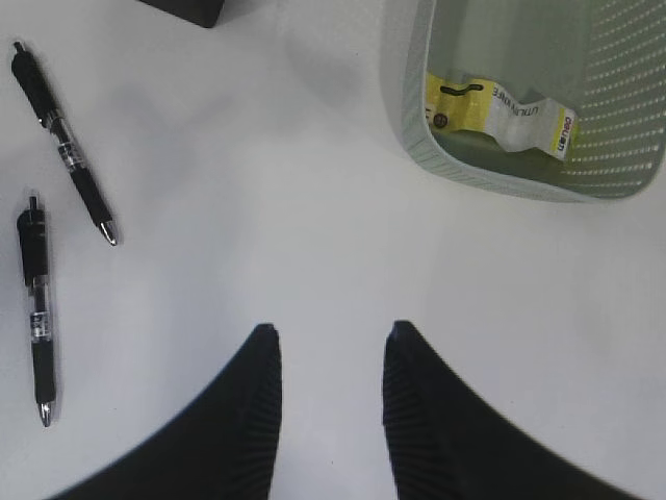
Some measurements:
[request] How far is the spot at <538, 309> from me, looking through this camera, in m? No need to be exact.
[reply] 0.38 m
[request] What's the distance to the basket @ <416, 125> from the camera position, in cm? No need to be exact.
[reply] 30 cm
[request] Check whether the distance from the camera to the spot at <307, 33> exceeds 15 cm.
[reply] yep
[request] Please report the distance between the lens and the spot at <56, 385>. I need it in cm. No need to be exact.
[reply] 34 cm
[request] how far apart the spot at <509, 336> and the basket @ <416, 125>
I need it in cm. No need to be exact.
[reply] 18 cm
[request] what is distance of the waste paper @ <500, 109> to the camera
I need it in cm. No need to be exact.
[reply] 36 cm
